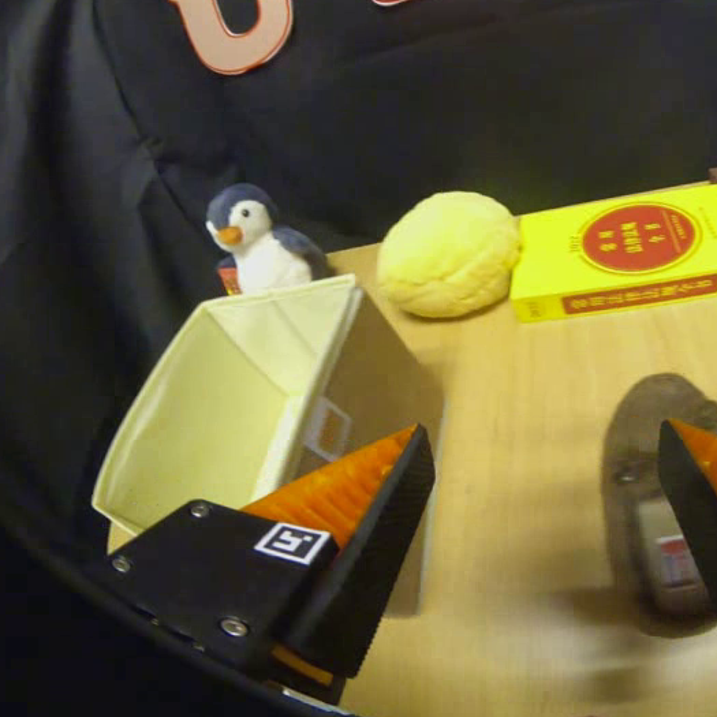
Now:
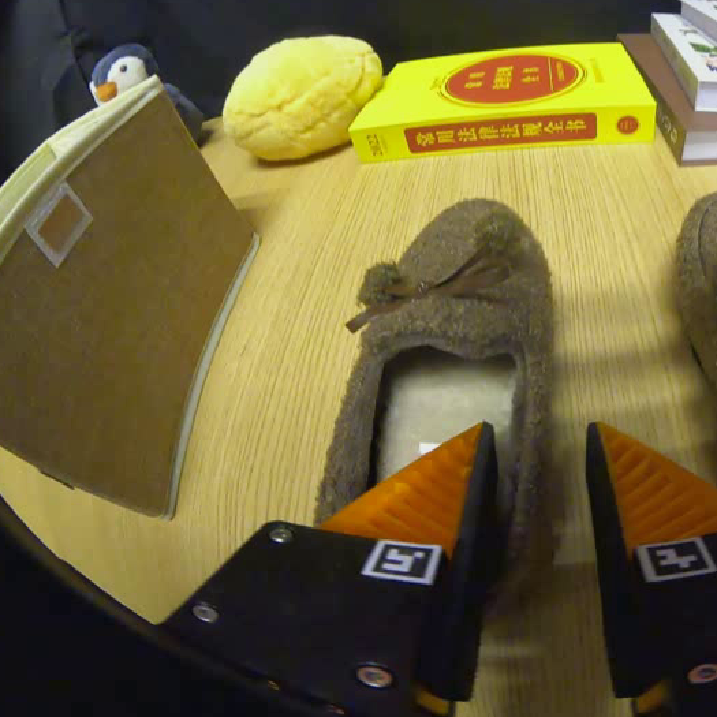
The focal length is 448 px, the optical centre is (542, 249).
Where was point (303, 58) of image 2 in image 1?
[458, 231]
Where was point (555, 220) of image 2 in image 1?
[704, 371]
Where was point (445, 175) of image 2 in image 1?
[603, 335]
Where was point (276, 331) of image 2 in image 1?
[497, 481]
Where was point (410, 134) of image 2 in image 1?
[566, 301]
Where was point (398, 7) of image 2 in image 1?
[504, 146]
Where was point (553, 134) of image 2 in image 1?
[686, 292]
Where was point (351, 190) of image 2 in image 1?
[521, 350]
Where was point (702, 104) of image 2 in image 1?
out of view
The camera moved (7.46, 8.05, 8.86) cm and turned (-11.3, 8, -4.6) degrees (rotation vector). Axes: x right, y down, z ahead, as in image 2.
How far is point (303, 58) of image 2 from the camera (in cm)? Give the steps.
In image 1: (458, 231)
Lens distortion: too large to triangulate
Estimated depth ≈ 33.5 cm
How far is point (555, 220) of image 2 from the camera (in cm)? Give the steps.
In image 1: (704, 371)
Lens distortion: too large to triangulate
Estimated depth ≈ 30.7 cm
